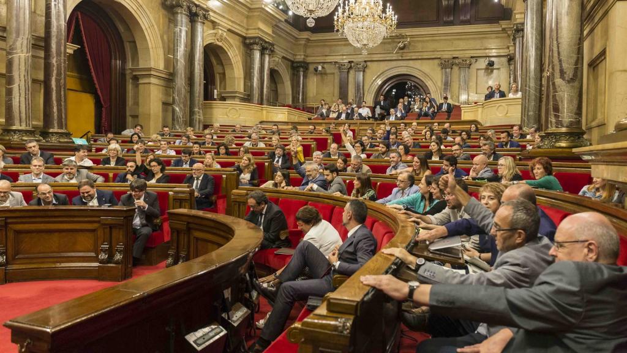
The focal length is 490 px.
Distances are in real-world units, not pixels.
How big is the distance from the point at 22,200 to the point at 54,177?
1645mm

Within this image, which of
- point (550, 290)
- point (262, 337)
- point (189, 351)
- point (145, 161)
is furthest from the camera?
point (145, 161)

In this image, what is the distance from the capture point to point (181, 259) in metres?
3.77

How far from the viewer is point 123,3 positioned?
40.3 ft

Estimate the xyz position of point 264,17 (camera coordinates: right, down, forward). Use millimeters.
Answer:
(-1806, -5823, 18094)

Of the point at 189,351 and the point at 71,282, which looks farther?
the point at 71,282

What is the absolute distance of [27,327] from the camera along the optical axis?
1489 mm

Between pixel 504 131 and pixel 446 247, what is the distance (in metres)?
6.50

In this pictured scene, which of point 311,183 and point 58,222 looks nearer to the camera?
point 58,222

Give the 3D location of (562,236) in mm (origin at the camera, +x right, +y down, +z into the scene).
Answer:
(762, 185, 1511)

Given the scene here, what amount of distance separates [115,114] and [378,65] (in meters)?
11.7

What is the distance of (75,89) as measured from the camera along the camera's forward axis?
12.5 metres

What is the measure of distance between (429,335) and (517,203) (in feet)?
3.95

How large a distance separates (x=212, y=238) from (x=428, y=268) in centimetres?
208

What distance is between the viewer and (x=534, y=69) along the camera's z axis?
9414 mm

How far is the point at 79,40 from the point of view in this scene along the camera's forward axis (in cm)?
1245

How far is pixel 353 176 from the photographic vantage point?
20.3 feet

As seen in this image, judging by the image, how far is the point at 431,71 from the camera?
804 inches

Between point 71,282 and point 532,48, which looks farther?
point 532,48

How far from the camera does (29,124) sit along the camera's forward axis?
8781 mm

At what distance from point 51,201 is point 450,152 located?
5.79 meters

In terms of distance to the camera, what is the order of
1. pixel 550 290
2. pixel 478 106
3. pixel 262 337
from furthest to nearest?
pixel 478 106, pixel 262 337, pixel 550 290

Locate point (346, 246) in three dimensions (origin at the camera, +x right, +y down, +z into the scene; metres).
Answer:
(0.20, 0.43, 3.03)
